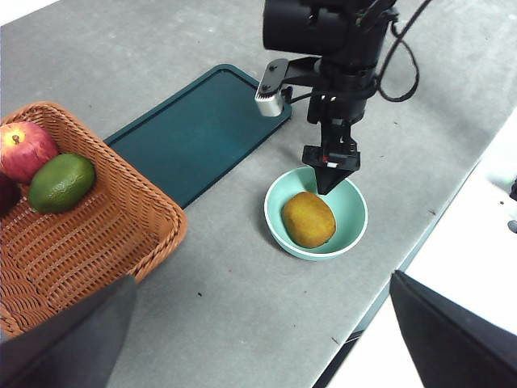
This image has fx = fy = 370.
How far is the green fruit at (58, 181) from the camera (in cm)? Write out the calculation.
Actual span ~ 5.6 cm
Edges: (43, 166), (78, 201)
Apparent span = sqrt((78 - 43)**2 + (201 - 166)**2) = 49 px
Depth = focal length * actual span / apparent span = 370 * 5.6 / 49 = 42.3 cm
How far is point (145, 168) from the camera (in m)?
0.51
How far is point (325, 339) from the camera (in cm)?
40.3
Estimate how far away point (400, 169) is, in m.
0.53
